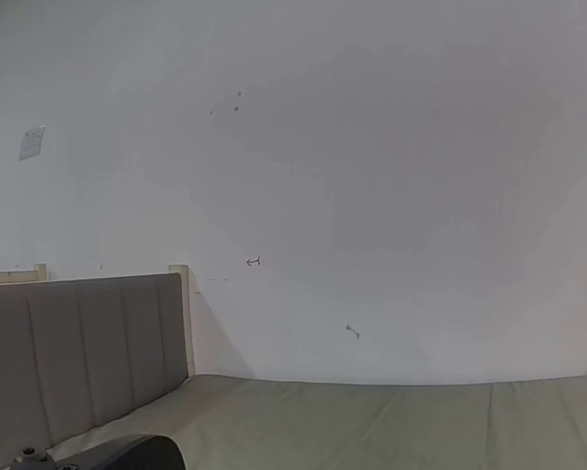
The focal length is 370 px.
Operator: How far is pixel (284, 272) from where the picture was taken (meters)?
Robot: 1.204 m.
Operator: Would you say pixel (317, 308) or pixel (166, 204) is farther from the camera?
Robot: Pixel (166, 204).
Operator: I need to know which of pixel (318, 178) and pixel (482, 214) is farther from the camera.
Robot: Pixel (318, 178).
